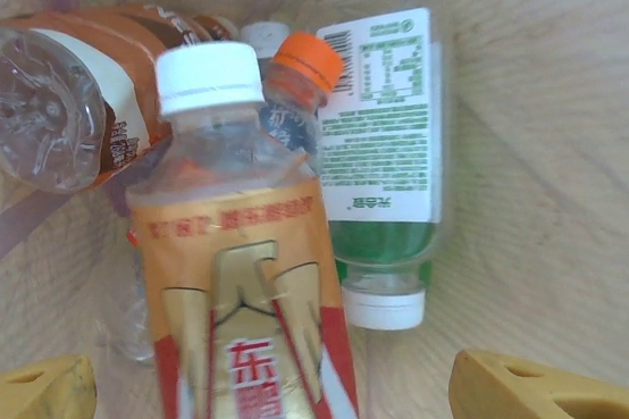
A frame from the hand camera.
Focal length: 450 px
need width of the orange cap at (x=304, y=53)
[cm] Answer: Around 1.6 cm
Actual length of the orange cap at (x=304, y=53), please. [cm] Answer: Around 2.8 cm
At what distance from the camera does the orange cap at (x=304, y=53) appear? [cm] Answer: Around 18.6 cm
